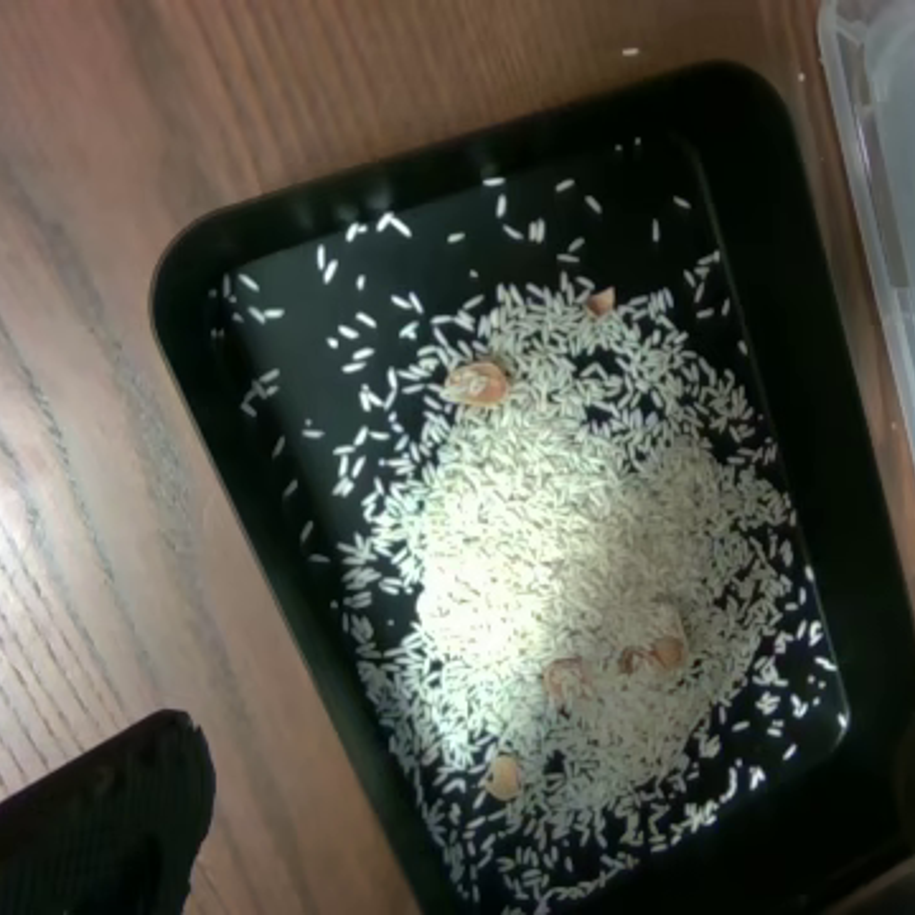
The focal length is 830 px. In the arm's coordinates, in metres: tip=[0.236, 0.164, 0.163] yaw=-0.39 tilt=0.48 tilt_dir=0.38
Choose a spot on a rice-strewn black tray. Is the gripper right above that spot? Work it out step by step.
Rice-strewn black tray: pixel (674, 151)
Going straight down, the gripper lands at: (350, 494)
Offset right in the picture ≈ 0.108 m
Offset up in the picture ≈ 0.113 m
Picture right, in the arm's axes = (cos(yaw), sin(yaw)) = (cos(-0.39), sin(-0.39)) = (0.925, -0.380)
Picture up, in the arm's axes = (-sin(yaw), cos(yaw)) = (0.380, 0.925)
Move = offset right × picture right + offset up × picture up = 0.108 × (0.925, -0.380) + 0.113 × (0.380, 0.925) = (0.143, 0.063) m
Target = tip + move = (0.236, 0.164) + (0.143, 0.063) = (0.379, 0.227) m
Length of the move = √(0.143² + 0.063²) = 0.156 m
Lined up (within 0.02 m)? 0.156 ≥ 0.02, so no
